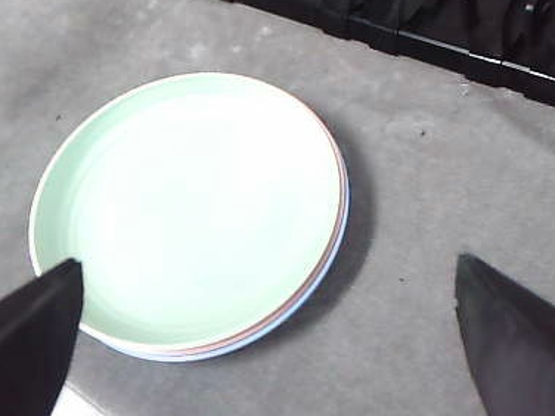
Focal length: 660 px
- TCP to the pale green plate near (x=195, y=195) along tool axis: 31.1 cm
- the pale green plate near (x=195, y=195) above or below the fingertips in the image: above
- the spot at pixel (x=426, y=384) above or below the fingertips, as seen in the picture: below
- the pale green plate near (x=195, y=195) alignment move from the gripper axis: 5.2 cm left; 14.7 cm down
